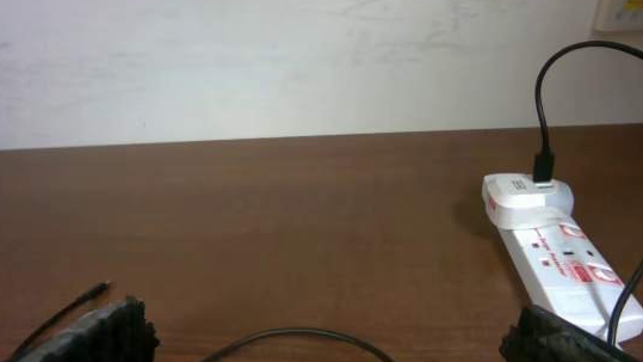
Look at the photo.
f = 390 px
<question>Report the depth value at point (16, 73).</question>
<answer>About 62 centimetres</answer>
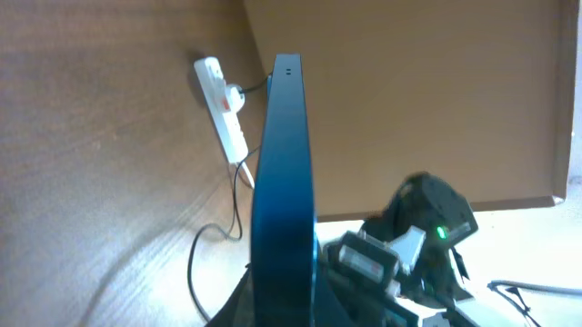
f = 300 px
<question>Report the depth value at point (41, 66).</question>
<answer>About 28 centimetres</answer>
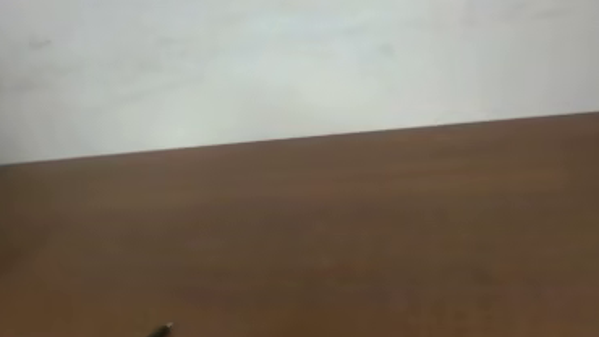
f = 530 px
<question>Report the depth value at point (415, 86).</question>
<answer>About 61 centimetres</answer>
